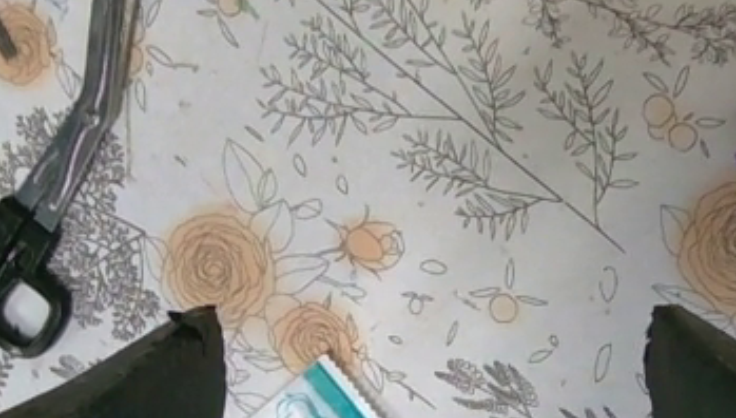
Looking through the camera, pixel (431, 106) is about 28.6 centimetres away.
The camera is separated from pixel (633, 338) by 27.6 centimetres.
The direct distance between pixel (633, 338) and pixel (431, 106) works out to 9.6 centimetres.
Checking pixel (159, 216) against pixel (673, 134), the one with less depth is pixel (673, 134).
